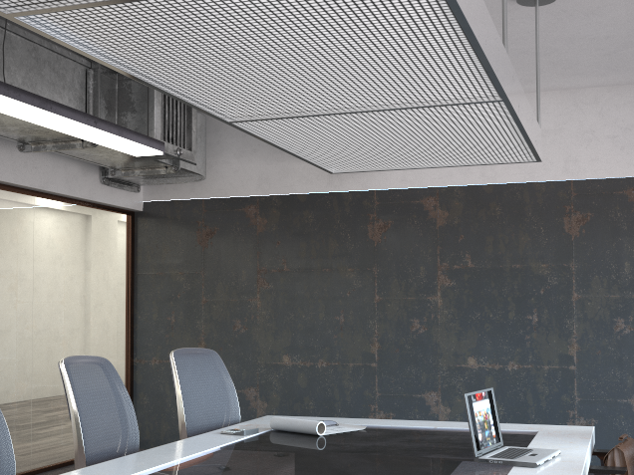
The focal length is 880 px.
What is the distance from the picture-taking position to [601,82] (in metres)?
7.62

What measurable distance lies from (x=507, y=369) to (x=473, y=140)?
3514mm

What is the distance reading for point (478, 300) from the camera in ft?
26.2

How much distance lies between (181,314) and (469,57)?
6130 mm

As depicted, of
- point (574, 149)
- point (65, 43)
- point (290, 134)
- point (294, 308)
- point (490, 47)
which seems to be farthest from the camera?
point (294, 308)

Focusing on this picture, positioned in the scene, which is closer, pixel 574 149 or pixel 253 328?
pixel 574 149

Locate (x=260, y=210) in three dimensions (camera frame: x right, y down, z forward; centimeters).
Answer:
(-56, -26, 875)

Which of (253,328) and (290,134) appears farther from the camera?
(253,328)

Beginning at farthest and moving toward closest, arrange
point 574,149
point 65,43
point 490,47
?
1. point 574,149
2. point 490,47
3. point 65,43

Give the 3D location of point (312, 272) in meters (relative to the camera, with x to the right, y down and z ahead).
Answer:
(-0.04, 0.34, 8.52)

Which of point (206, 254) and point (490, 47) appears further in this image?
point (206, 254)

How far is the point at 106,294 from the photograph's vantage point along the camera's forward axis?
8708 mm

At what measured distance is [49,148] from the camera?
6.76 metres

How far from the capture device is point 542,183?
7.87 meters

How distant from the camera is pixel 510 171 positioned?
26.2ft

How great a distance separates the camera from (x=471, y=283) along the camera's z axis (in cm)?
801

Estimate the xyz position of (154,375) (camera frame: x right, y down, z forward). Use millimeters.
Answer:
(-1661, 1413, 8989)

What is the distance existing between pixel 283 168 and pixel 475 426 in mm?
5376

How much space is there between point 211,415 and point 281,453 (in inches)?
51.6

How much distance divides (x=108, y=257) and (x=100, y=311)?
0.55m

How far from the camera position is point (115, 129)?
5.50 meters

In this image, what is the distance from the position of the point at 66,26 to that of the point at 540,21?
3.97m

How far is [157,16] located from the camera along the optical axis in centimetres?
287
